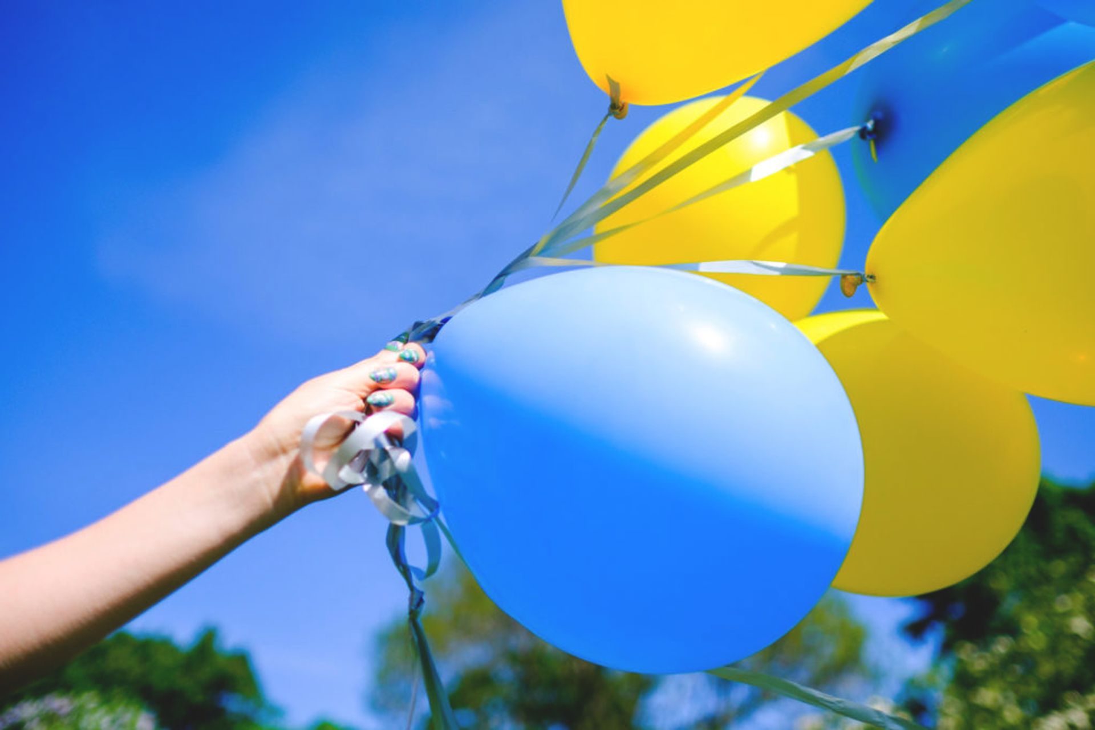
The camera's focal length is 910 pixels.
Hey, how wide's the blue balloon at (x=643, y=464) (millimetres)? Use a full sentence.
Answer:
Width-wise, the blue balloon at (x=643, y=464) comes in at 263 mm.
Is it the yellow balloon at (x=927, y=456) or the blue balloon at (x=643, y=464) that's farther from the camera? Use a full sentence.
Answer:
Measured from the camera, the farther of the yellow balloon at (x=927, y=456) and the blue balloon at (x=643, y=464) is the yellow balloon.
